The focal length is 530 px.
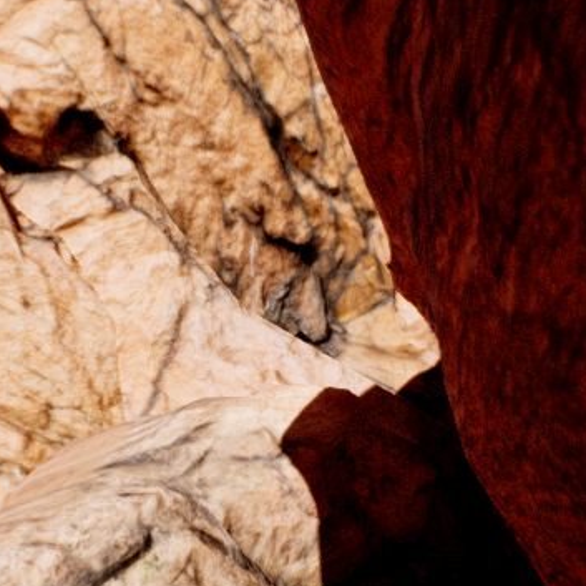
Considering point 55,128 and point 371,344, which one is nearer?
point 55,128

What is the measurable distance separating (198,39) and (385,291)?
13.1m

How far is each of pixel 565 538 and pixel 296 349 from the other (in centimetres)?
1287

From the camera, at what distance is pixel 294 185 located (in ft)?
76.4

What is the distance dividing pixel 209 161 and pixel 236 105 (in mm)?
2626

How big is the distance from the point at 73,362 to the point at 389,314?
1562 centimetres

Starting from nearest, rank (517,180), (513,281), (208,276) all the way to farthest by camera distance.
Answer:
(517,180) → (513,281) → (208,276)

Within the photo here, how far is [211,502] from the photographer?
26.5ft

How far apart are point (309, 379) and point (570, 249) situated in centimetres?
1273

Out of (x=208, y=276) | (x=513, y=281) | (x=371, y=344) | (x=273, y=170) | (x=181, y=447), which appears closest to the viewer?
(x=513, y=281)

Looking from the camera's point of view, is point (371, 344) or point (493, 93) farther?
point (371, 344)

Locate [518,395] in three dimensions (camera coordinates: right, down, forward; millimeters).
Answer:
(1189, 561, 2798)

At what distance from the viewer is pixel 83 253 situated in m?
16.1

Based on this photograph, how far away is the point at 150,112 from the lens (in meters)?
19.5

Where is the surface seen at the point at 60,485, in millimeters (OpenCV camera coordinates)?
(-3677, 3070, 7955)

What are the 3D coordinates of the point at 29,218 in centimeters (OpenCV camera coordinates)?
(-827, -222, 1674)

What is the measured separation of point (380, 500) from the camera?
940 centimetres

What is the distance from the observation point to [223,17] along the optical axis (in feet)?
72.3

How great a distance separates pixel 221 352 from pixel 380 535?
7250 mm

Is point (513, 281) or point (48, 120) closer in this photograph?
point (513, 281)

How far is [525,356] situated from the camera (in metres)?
2.53

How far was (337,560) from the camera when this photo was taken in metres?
9.01

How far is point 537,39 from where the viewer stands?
6.69ft
